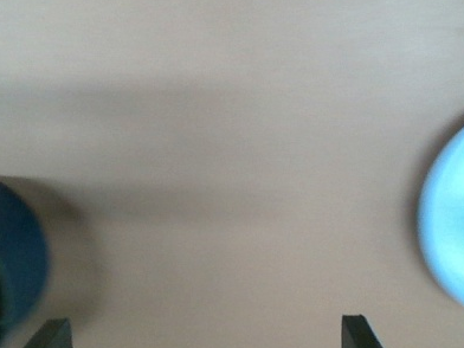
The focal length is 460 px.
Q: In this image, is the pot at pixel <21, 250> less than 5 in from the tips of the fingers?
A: Nope.
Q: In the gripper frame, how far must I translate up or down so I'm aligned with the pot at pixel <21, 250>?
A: Down: 1.7 in.
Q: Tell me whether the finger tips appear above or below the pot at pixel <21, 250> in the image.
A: Below.
